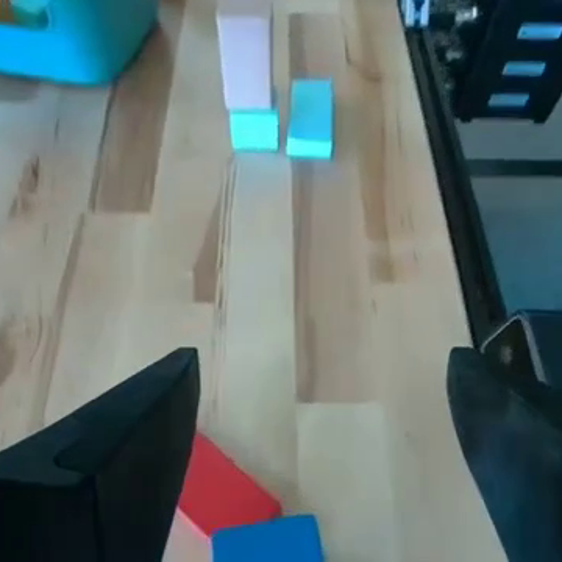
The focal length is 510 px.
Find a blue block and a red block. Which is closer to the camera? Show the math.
Blue block: pixel (281, 539), depth: about 14.0 cm
Red block: pixel (225, 501), depth: about 21.5 cm
Compare the depths: 14.0 < 21.5
Closer to the camera: blue block
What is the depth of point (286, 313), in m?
0.279
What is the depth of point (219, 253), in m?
0.299
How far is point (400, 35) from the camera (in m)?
0.414
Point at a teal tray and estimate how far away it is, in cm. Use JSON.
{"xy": [77, 52], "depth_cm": 33.7}
